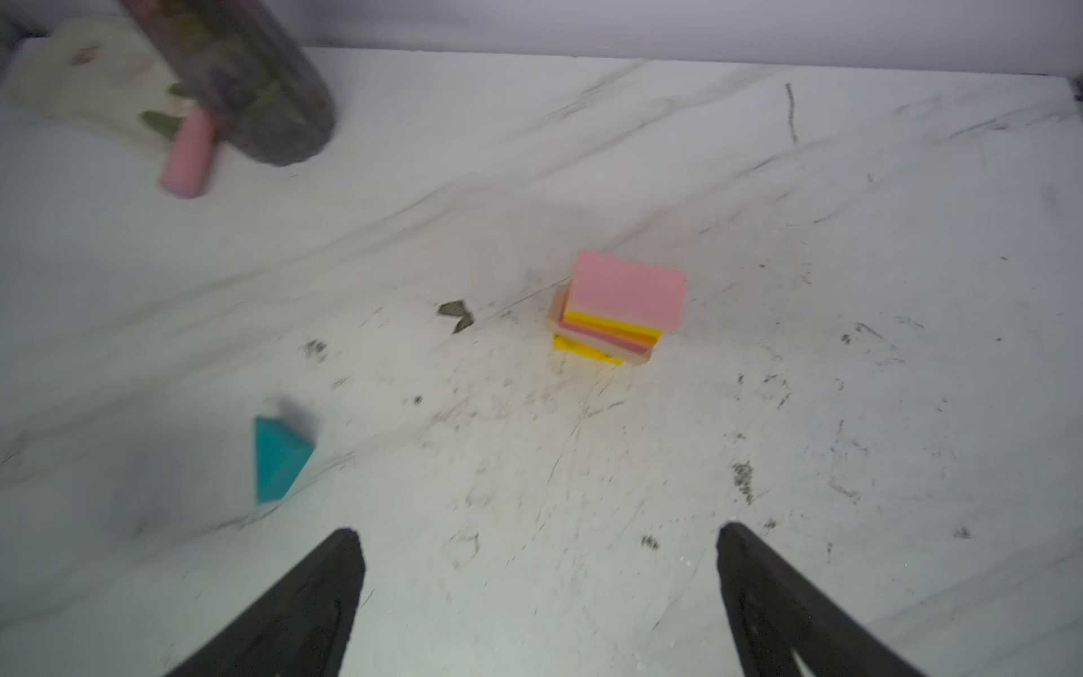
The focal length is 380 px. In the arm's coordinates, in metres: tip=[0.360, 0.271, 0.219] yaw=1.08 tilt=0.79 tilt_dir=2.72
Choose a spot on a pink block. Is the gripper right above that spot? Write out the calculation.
Pink block: pixel (622, 290)
Going straight down, the gripper lands at: (547, 488)
Offset right in the image ~ 0.044 m
Offset up in the image ~ 0.101 m
Image right, in the arm's axes = (cos(yaw), sin(yaw)) = (cos(1.08), sin(1.08)) = (0.471, 0.882)
Image up, in the arm's axes = (-sin(yaw), cos(yaw)) = (-0.882, 0.471)
Move = offset right * image right + offset up * image up = 0.044 * (0.471, 0.882) + 0.101 * (-0.882, 0.471) = (-0.068, 0.086) m
New position = tip + move = (0.360, 0.271) + (-0.068, 0.086) = (0.292, 0.357) m
Length of the move = sqrt((-0.068)**2 + 0.086**2) = 0.110 m
Lined up (within 0.02 m)? 0.110 >= 0.02, so no
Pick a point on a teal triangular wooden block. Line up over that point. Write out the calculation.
Teal triangular wooden block: pixel (284, 452)
Going straight down, the gripper lands at: (547, 488)
Offset right in the image ~ -0.185 m
Offset up in the image ~ 0.024 m
Image right, in the arm's axes = (cos(yaw), sin(yaw)) = (cos(1.08), sin(1.08)) = (0.471, 0.882)
Image up, in the arm's axes = (-sin(yaw), cos(yaw)) = (-0.882, 0.471)
Move = offset right * image right + offset up * image up = -0.185 * (0.471, 0.882) + 0.024 * (-0.882, 0.471) = (-0.108, -0.152) m
New position = tip + move = (0.360, 0.271) + (-0.108, -0.152) = (0.252, 0.119) m
Length of the move = sqrt((-0.108)**2 + (-0.152)**2) = 0.186 m
Lined up before the move (within 0.02 m)? 0.186 >= 0.02, so no
